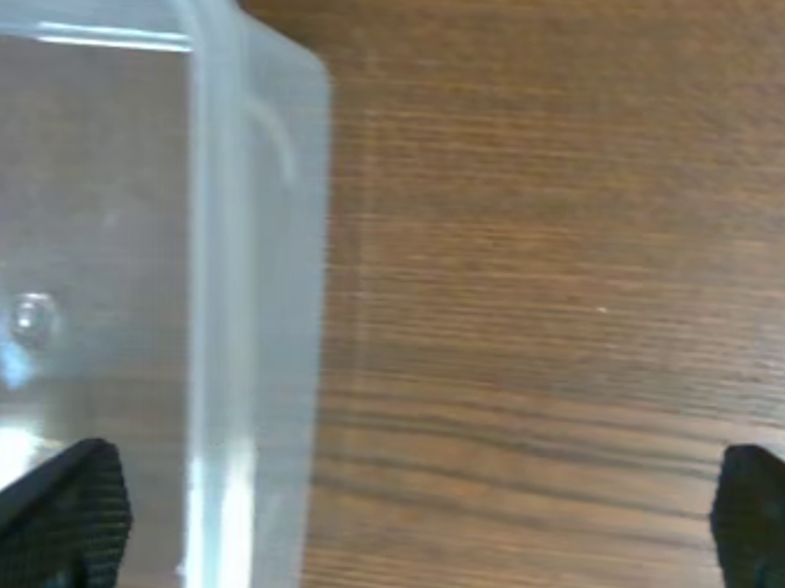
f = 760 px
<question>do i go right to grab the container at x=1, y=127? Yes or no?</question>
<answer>No</answer>
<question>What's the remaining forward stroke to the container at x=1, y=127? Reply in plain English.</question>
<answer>Looking down the gripper's axis, the fingertips are behind the container at x=1, y=127 by 13.4 centimetres.</answer>
